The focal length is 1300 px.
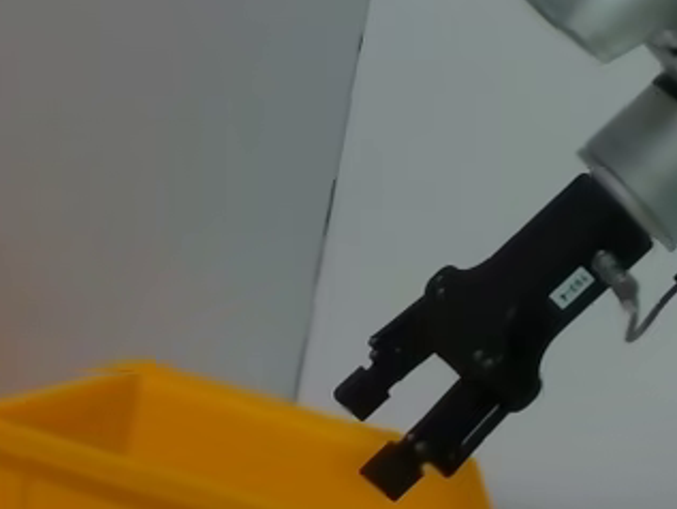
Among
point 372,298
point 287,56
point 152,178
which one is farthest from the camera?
point 372,298

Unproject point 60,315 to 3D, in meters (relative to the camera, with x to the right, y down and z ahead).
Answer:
(-0.144, 0.031, 0.687)

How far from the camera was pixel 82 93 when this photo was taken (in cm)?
65.9

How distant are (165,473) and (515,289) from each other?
0.527 feet

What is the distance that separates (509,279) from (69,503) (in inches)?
7.88

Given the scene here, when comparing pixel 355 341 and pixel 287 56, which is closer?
pixel 287 56

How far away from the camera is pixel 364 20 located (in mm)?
941

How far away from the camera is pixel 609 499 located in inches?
35.68

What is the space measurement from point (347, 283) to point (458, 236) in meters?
0.094

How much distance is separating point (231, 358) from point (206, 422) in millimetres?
230

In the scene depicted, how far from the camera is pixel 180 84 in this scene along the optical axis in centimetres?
74.0

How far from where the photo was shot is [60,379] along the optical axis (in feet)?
2.307

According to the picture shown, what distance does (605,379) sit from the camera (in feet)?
2.959

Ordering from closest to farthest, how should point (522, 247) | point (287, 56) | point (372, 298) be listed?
point (522, 247)
point (287, 56)
point (372, 298)

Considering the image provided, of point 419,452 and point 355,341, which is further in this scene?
point 355,341

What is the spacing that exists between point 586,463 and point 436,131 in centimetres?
25.7

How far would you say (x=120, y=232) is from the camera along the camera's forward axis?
28.32 inches

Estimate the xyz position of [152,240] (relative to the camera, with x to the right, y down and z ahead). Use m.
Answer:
(-0.106, -0.008, 0.751)

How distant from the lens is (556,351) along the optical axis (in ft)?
2.997

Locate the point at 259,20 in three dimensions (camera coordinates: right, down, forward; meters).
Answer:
(-0.049, -0.145, 0.805)

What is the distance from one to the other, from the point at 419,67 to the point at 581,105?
122 mm

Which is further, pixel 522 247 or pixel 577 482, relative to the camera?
pixel 577 482

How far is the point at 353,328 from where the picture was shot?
0.969 meters
